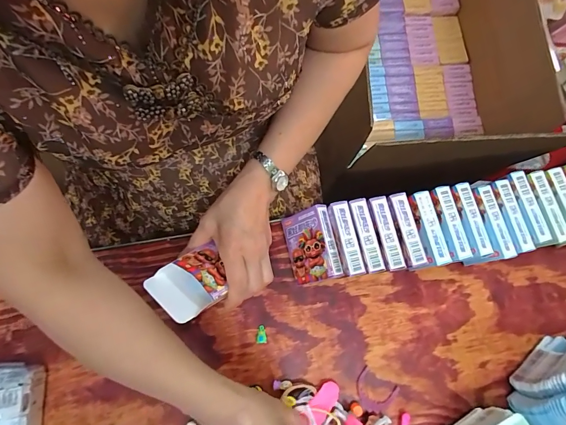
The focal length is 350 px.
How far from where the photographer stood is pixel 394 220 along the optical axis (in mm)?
430

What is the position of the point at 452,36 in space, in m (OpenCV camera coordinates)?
(0.398, -0.413, 0.825)

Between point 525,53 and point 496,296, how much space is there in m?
0.411

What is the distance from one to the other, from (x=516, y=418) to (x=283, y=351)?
27.3 cm

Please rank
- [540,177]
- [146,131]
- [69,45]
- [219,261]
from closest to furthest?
[69,45]
[146,131]
[219,261]
[540,177]

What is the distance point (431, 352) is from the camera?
459 mm

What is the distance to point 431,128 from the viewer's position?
779 mm

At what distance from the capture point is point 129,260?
0.475 m

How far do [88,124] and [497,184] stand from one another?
453 millimetres

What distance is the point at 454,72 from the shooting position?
2.656 ft

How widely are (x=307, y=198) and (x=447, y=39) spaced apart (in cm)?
58.3

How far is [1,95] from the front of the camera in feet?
0.692

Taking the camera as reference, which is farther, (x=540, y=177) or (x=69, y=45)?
(x=540, y=177)

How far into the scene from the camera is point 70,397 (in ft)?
1.480

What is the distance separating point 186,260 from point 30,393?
266mm

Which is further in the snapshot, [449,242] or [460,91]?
[460,91]

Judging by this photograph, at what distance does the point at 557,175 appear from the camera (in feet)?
1.457

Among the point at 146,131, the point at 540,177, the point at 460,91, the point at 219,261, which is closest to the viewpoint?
the point at 146,131

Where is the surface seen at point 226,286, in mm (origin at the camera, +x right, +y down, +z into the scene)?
(-60, 78, 369)

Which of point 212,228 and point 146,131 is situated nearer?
point 146,131

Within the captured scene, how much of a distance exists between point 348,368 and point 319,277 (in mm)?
132

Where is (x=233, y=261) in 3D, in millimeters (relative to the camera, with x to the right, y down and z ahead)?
(-52, 52, 367)

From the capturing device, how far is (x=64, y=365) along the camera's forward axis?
46.1cm
